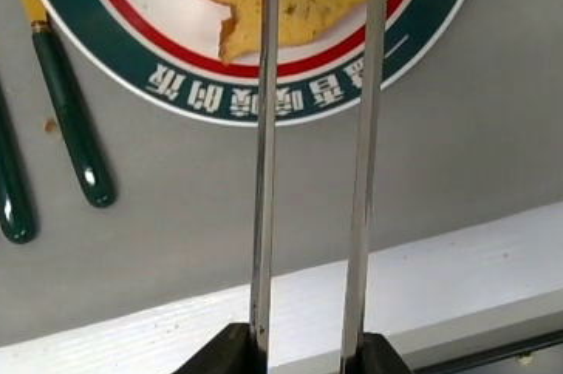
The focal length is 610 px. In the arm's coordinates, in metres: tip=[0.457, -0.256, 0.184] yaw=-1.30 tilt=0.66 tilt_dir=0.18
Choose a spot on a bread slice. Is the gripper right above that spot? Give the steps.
Bread slice: pixel (308, 11)
Where the gripper would land: (297, 238)
Gap right in the picture ≈ 0.005 m
Gap up in the picture ≈ 0.098 m
Picture right, in the arm's axes = (cos(yaw), sin(yaw)) = (cos(-1.30), sin(-1.30)) = (0.267, -0.964)
Picture up, in the arm's axes = (-sin(yaw), cos(yaw)) = (0.964, 0.267)
Move = gap right · picture right + gap up · picture up = 0.005 · (0.267, -0.964) + 0.098 · (0.964, 0.267) = (0.096, 0.021) m
Target = tip + move = (0.457, -0.256) + (0.096, 0.021) = (0.553, -0.235) m
Distance to move = √(0.096² + 0.021²) = 0.098 m
Lined up (within 0.02 m)? 0.098 ≥ 0.02, so no
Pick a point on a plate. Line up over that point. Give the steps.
Plate: pixel (144, 27)
Where the gripper would land: (297, 238)
Gap right in the picture ≈ -0.066 m
Gap up in the picture ≈ 0.095 m
Picture right, in the arm's axes = (cos(yaw), sin(yaw)) = (cos(-1.30), sin(-1.30)) = (0.267, -0.964)
Picture up, in the arm's axes = (-sin(yaw), cos(yaw)) = (0.964, 0.267)
Move = gap right · picture right + gap up · picture up = -0.066 · (0.267, -0.964) + 0.095 · (0.964, 0.267) = (0.074, 0.089) m
Target = tip + move = (0.457, -0.256) + (0.074, 0.089) = (0.531, -0.167) m
Distance to move = √(0.074² + 0.089²) = 0.116 m
Lined up before moving (within 0.02 m)? 0.116 ≥ 0.02, so no
